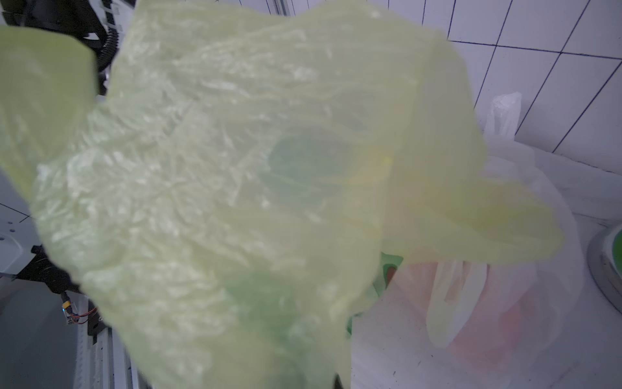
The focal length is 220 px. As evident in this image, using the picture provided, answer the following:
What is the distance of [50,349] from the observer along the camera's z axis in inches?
17.06

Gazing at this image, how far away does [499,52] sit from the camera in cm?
35.1

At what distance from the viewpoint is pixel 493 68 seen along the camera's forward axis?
0.369 meters

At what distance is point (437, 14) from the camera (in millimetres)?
386

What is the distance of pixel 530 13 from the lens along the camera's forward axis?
0.301m

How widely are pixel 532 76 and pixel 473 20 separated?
4.84 inches

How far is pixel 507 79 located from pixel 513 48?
4.5 cm

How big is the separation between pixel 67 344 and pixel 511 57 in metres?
0.932

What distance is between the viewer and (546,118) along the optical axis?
1.157ft

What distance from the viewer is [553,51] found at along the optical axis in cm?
30.6

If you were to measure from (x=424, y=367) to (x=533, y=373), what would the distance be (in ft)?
0.334

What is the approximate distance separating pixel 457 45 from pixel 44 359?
3.153 ft

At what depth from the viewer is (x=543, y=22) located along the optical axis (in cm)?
29.7

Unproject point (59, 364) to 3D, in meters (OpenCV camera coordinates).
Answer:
(-0.458, 0.300, 0.409)

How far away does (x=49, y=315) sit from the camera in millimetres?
487

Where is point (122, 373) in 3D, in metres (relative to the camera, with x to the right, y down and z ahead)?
(-0.300, 0.280, 0.363)

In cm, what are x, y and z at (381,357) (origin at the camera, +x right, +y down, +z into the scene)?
(10.0, 19.1, 27.3)
